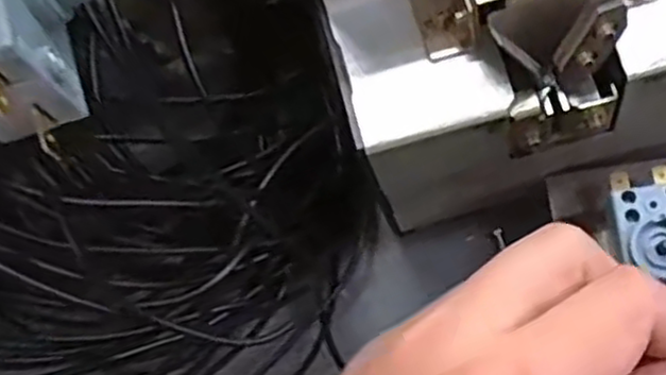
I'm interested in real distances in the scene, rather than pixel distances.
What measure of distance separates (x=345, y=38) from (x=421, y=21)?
0.081 ft

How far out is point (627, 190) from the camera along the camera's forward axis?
0.248 metres

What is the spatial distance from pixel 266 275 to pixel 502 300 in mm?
140

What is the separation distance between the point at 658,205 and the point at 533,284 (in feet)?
0.326

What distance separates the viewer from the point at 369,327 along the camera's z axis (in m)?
0.291

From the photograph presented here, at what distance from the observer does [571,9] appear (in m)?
0.221

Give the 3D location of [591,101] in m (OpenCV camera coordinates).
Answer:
(0.083, -0.028, 0.233)

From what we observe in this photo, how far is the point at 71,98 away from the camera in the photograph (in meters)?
0.178

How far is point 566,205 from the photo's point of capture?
26.7 cm

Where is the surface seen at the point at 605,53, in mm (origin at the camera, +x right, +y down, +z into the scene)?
(84, -42, 225)

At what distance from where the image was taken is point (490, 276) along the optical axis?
6.66 inches

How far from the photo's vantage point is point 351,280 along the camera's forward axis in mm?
303

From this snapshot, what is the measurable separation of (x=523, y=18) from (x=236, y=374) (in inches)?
6.78

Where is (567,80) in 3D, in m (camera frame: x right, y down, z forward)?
(0.075, -0.034, 0.234)

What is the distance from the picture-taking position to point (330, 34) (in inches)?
9.96

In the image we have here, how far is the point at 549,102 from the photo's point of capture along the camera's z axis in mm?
234

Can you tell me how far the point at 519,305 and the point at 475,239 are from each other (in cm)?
13.2
